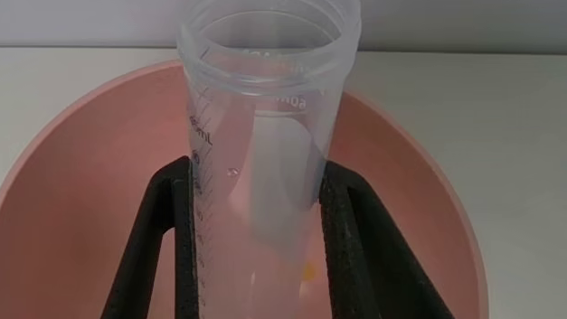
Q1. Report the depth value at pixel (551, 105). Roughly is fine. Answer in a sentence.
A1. Pixel (551, 105) appears at a camera distance of 32 cm.

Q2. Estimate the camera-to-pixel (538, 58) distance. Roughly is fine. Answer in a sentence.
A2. Looking through the camera, pixel (538, 58) is about 33 cm away.

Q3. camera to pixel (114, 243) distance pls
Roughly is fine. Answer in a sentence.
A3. In camera coordinates, pixel (114, 243) has a depth of 22 cm.

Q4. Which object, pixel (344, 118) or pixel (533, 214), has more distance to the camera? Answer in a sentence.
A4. Comparing pixel (344, 118) with pixel (533, 214), the object at greater depth is pixel (533, 214).

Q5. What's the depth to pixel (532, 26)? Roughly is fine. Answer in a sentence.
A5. The z-distance from the camera to pixel (532, 26) is 32 cm.

